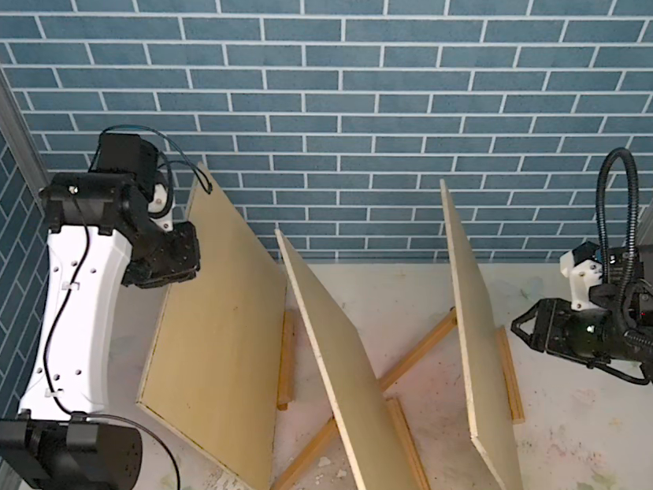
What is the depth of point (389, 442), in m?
0.910
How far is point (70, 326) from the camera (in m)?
0.516
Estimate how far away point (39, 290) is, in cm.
113.0
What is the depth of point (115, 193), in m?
0.546
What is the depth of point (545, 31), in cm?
89.8
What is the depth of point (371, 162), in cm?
107.5
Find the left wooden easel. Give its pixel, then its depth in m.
(286, 386), 0.967 m
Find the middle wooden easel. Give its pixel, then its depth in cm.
(289, 389), 96.3 cm
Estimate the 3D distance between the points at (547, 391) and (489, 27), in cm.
61.1
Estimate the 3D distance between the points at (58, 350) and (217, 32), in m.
0.612
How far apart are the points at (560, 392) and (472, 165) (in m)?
0.446
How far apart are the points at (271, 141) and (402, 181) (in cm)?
25.9
